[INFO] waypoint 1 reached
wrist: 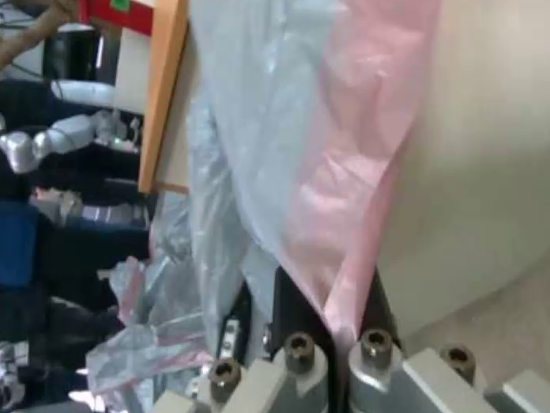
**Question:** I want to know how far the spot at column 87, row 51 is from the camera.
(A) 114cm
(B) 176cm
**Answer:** (B)

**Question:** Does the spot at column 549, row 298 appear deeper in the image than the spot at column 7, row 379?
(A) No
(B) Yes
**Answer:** (A)

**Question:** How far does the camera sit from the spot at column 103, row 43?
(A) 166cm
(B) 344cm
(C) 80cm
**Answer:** (A)

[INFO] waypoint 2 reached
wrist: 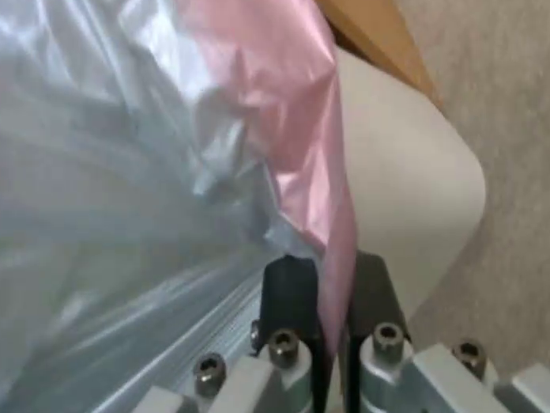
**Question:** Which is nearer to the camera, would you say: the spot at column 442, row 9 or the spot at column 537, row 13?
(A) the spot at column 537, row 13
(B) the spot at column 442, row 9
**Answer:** (A)

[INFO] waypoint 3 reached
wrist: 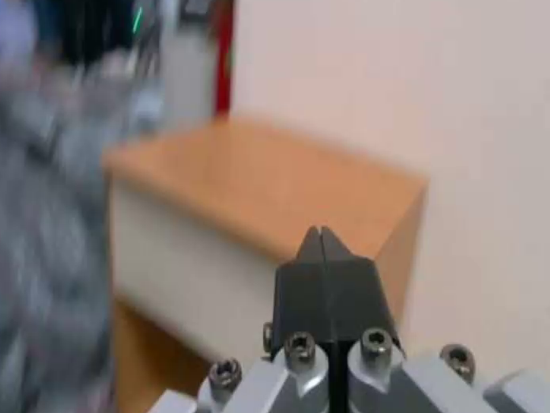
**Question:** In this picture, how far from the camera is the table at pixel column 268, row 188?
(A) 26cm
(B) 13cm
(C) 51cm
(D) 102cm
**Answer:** (C)

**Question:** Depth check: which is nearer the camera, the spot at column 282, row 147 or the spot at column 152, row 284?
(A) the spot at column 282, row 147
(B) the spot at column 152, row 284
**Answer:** (B)

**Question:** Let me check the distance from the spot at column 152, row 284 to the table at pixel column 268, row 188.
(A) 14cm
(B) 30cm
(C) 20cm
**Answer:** (C)

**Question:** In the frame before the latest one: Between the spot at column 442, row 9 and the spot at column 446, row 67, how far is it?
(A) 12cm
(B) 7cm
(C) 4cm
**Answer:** (B)

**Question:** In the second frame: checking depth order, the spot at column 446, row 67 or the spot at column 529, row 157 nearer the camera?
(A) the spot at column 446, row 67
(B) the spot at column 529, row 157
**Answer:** (B)

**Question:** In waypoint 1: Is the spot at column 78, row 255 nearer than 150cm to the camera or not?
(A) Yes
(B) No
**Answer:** (B)

